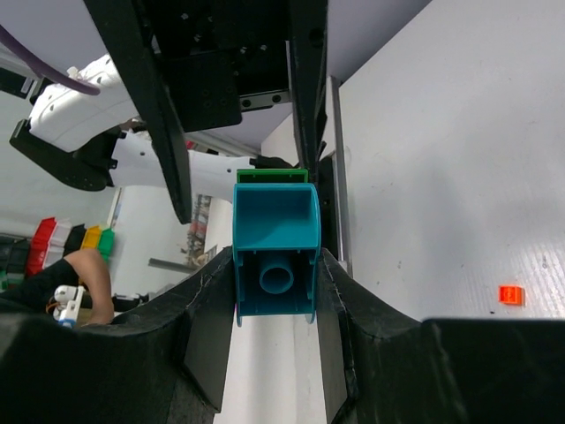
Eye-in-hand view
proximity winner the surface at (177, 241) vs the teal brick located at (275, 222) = the teal brick located at (275, 222)
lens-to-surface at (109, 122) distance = 37.8 cm
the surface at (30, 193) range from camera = 207.8 cm
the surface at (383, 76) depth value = 57.8 cm
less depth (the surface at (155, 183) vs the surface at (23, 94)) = the surface at (155, 183)
